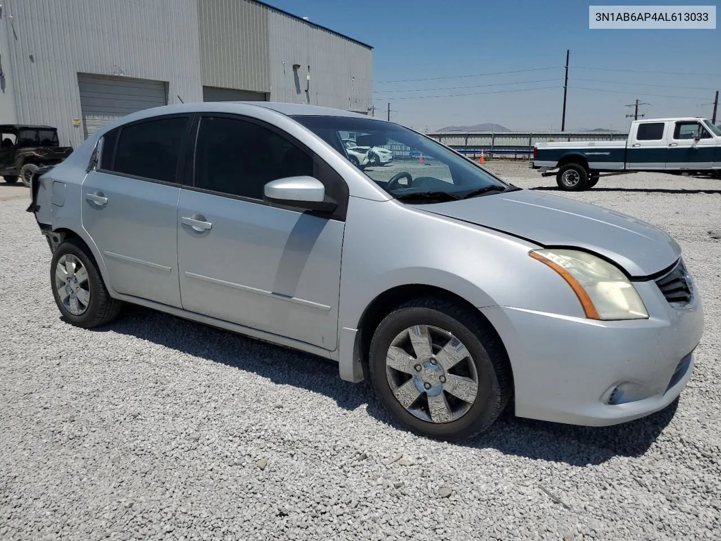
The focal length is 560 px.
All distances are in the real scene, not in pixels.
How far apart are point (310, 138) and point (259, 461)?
175cm

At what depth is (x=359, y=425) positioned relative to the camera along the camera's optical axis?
302 centimetres

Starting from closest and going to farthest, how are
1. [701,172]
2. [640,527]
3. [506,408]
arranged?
[640,527]
[506,408]
[701,172]

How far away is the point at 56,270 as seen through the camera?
175 inches

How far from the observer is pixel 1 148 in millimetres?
16672

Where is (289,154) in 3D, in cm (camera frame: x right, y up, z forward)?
(-41, 67, 325)

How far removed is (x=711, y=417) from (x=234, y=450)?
8.45ft

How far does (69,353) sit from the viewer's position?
3949 millimetres

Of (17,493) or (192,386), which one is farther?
(192,386)

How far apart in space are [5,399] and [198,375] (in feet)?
3.57

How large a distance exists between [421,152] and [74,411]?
263 cm

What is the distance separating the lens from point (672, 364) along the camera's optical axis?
2.57m

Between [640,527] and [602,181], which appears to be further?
[602,181]

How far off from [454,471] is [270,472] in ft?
2.80

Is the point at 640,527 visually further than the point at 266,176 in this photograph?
No

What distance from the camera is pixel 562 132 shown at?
44250 mm

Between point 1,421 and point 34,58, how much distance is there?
22.0 m

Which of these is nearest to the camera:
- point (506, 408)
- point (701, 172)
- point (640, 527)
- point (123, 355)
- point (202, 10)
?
point (640, 527)

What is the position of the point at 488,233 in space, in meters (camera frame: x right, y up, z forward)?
(0.60, 0.17, 2.63)

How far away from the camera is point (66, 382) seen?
138 inches

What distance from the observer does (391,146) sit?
3641mm

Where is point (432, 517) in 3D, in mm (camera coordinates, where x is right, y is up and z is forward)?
(294, -1010, 2291)

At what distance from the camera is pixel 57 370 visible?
368 cm
